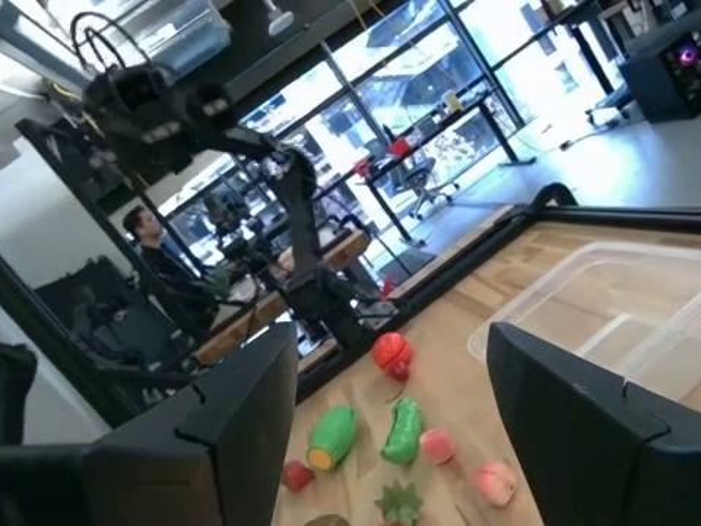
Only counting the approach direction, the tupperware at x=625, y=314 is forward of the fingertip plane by 299 mm.
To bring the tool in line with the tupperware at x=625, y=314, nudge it right.
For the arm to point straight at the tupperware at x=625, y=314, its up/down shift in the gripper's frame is 146 mm down.
